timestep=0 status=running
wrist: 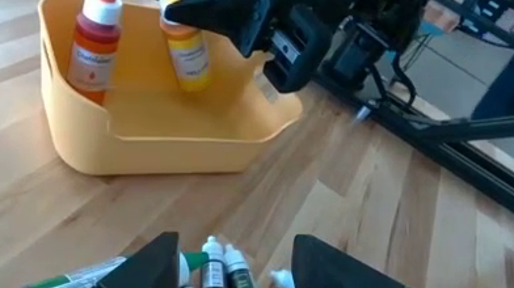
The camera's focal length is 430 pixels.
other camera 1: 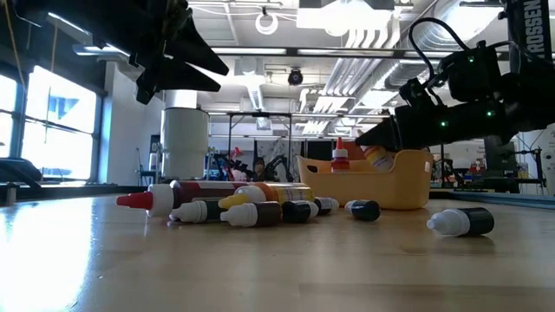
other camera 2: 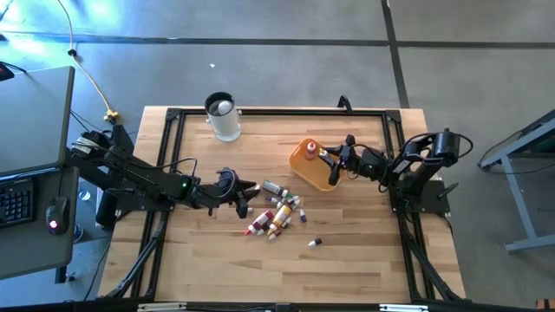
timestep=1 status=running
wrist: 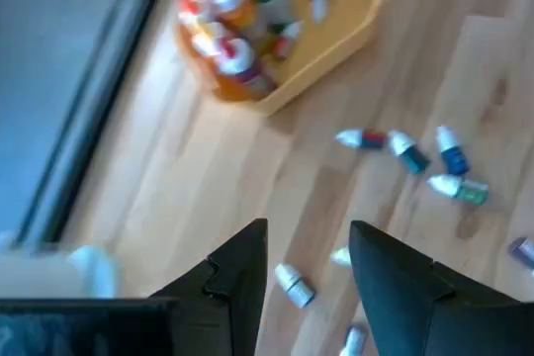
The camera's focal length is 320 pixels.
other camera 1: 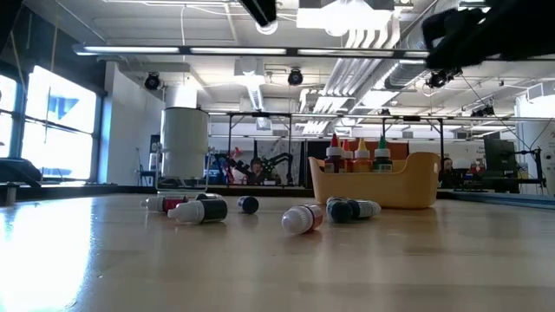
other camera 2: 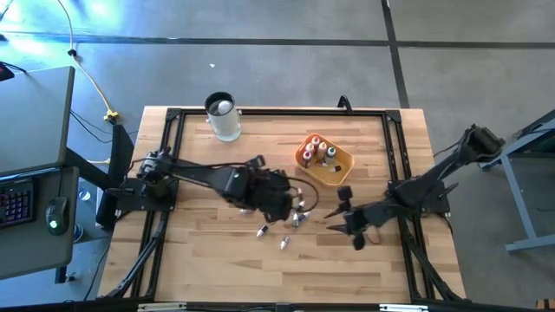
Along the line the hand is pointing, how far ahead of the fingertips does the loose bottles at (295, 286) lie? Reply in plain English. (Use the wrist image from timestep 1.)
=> The fingertips would come level with the loose bottles at (295, 286) after a forward move of 17.0 centimeters.
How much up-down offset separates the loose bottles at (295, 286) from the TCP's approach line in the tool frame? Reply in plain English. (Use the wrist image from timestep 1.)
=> To bring the jaws onto the loose bottles at (295, 286) vertically in the wrist view, the gripper should travel 15.5 centimeters down.
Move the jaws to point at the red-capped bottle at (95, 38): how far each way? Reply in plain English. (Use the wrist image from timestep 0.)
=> Centering the claw on the red-capped bottle at (95, 38) means moving it 9.5 centimeters to the left and 4.8 centimeters up.
